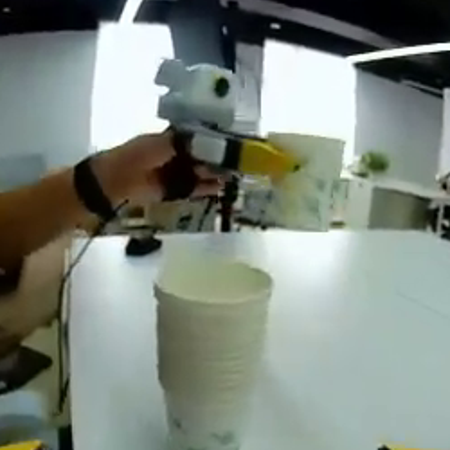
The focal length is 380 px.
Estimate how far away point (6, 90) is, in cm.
409.7
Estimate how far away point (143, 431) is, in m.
0.307
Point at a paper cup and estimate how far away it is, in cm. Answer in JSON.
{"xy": [306, 191], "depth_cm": 29.3}
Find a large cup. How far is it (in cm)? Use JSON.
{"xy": [231, 303], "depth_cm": 20.1}
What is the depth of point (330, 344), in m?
0.465
